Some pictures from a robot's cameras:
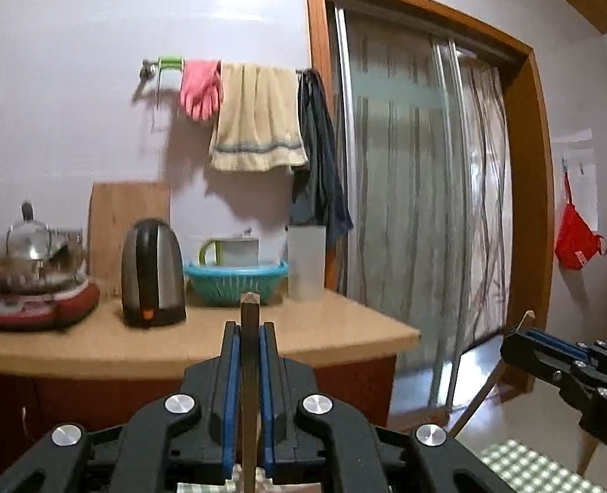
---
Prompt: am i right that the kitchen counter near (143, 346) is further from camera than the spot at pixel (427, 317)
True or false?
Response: false

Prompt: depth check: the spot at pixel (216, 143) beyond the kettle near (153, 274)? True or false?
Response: true

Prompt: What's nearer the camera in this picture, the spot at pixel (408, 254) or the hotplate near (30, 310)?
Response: the hotplate near (30, 310)

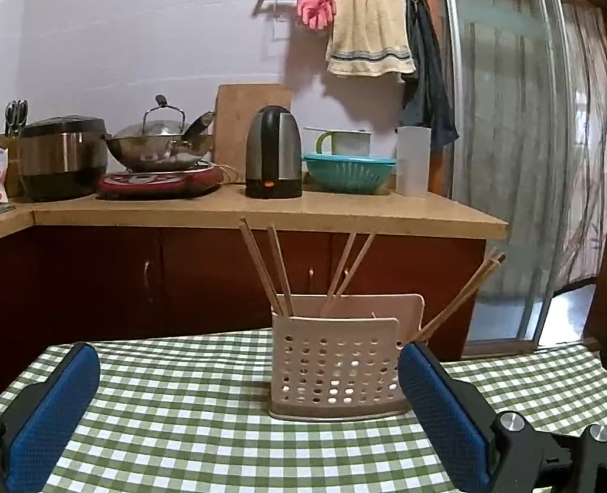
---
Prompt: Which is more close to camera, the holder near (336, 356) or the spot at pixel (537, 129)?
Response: the holder near (336, 356)

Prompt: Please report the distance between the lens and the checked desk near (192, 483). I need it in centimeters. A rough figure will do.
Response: approx. 30 centimeters

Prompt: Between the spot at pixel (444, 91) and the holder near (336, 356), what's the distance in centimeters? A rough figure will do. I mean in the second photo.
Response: approx. 109 centimeters

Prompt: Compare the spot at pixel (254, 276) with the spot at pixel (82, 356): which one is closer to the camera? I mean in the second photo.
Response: the spot at pixel (82, 356)

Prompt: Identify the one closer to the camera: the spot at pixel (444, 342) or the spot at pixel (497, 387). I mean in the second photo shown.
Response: the spot at pixel (497, 387)

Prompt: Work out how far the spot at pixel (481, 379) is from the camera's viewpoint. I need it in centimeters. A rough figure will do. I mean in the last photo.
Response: approx. 49 centimeters

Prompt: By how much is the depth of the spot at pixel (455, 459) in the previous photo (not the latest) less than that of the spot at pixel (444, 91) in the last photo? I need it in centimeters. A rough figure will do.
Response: 106 centimeters

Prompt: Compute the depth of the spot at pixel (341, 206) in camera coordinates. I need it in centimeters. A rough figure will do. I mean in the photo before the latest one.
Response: approx. 121 centimeters

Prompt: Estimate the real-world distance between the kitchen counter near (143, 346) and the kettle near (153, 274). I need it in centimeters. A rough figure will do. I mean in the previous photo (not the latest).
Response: approx. 16 centimeters

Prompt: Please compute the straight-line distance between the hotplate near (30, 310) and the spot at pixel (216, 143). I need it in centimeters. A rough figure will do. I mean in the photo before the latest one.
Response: approx. 73 centimeters

